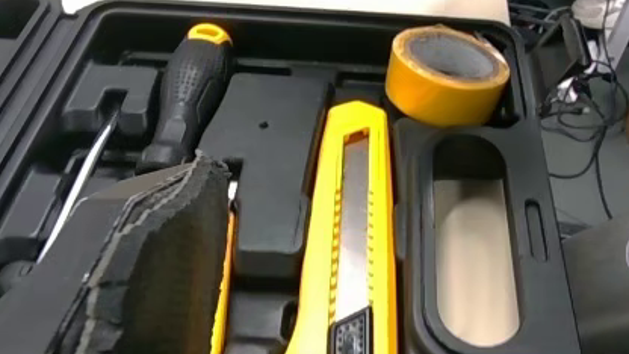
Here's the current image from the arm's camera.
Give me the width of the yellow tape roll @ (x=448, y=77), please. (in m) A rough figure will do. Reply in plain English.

A grasp on the yellow tape roll @ (x=448, y=77) requires a jaw opening of about 0.04 m.

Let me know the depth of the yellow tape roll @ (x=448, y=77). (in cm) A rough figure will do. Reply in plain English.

Looking through the camera, the yellow tape roll @ (x=448, y=77) is about 22 cm away.

